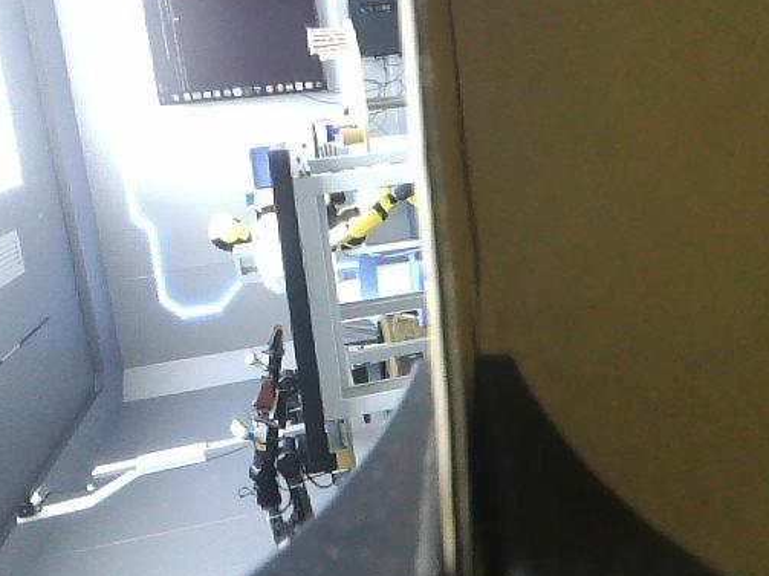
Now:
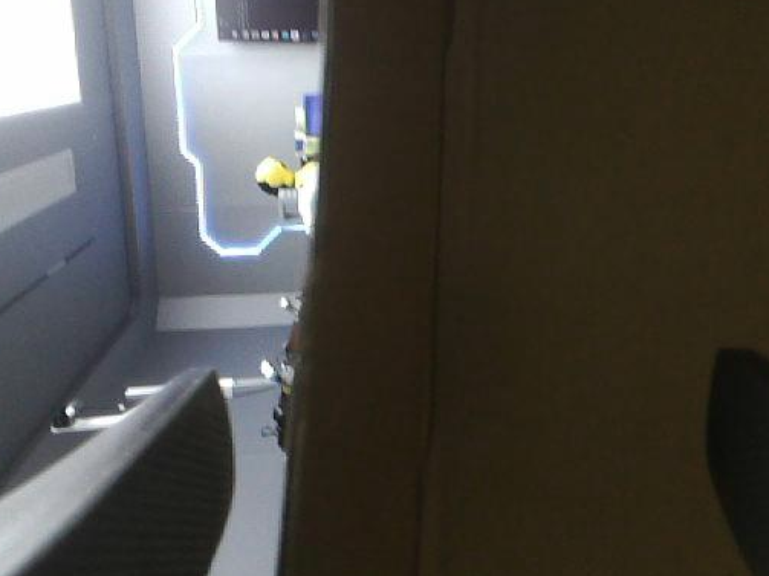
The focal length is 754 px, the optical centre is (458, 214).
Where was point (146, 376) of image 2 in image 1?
[114, 451]
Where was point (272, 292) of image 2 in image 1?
[238, 349]
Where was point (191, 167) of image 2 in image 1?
[143, 233]
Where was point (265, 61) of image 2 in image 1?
[209, 120]
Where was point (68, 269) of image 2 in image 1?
[23, 352]
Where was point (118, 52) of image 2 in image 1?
[57, 124]
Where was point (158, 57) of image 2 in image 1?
[99, 125]
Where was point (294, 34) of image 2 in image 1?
[236, 90]
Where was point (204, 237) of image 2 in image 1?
[163, 301]
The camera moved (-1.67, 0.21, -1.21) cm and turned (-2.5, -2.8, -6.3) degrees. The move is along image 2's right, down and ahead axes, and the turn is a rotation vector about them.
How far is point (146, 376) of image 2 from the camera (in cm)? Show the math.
In image 1: (114, 451)
Lens distortion: small
Corrected for the turn = (114, 451) rotated by (2.5, 2.8, 6.3) degrees = (140, 375)
Parallax in x = 140 - 146 = -6 px, too small to triangulate
Depth ≈ 510.2 cm
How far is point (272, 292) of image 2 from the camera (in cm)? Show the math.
In image 1: (238, 349)
Lens distortion: small
Corrected for the turn = (238, 349) rotated by (2.5, 2.8, 6.3) degrees = (267, 291)
Parallax in x = 267 - 272 = -5 px, too small to triangulate
Depth ≈ 576.2 cm
